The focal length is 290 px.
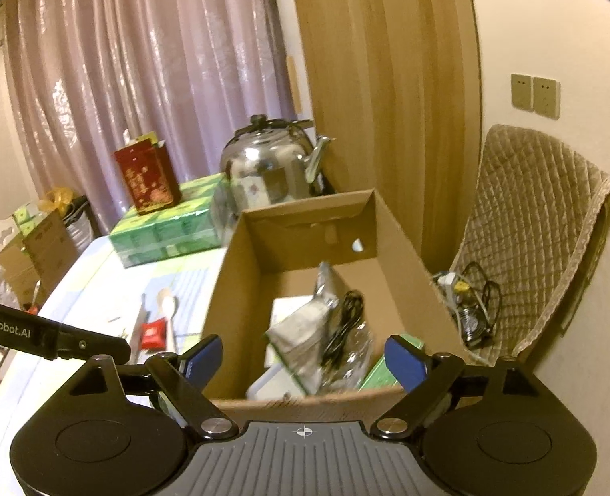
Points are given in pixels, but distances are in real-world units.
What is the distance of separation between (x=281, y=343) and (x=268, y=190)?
42.6cm

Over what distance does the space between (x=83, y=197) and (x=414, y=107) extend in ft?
5.828

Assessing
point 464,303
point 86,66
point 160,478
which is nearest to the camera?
point 160,478

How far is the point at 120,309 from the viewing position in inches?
19.62

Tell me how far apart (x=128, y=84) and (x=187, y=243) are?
124.2 cm

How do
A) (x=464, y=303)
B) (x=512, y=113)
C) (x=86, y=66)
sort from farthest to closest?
(x=86, y=66) → (x=464, y=303) → (x=512, y=113)

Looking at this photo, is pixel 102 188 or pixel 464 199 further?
pixel 102 188

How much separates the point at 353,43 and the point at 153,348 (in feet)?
2.512

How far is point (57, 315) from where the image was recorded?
0.506 metres

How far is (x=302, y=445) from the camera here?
4.9 cm

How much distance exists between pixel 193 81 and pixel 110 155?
0.621 meters

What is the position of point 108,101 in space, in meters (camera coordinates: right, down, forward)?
(-1.045, -0.806, 1.218)

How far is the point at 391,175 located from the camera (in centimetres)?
79.4

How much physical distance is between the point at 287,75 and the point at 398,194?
3.043 ft

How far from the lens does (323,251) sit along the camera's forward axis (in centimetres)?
49.7

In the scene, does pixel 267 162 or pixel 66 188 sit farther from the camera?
pixel 66 188

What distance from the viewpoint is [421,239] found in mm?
917

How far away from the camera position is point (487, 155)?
0.646m

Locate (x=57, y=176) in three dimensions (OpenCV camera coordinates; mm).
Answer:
(-1612, -503, 1421)

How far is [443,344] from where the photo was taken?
226mm

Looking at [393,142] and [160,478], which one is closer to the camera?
[160,478]

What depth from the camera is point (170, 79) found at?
126.7cm

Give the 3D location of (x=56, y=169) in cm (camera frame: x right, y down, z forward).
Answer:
(-160.1, -54.6, 139.8)
